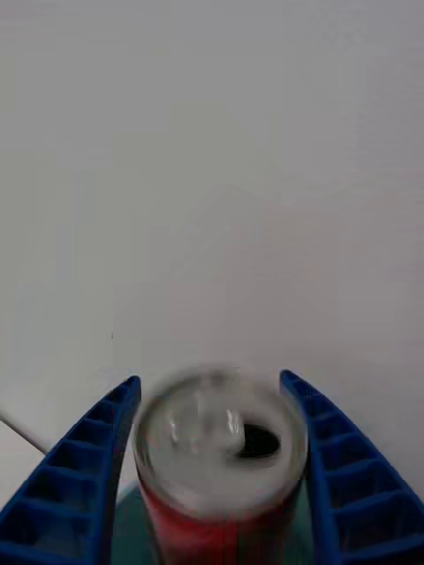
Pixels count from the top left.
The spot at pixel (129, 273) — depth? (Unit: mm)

The spot at pixel (129, 273) sits about 290 mm away.

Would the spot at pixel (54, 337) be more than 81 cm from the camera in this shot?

No

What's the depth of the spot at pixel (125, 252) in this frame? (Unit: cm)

28.2 cm.

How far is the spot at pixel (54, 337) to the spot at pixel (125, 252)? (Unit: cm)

Straight line: 19.4 cm.

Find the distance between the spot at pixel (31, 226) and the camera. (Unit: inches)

13.7 in from the camera.

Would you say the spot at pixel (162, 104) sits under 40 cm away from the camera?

Yes

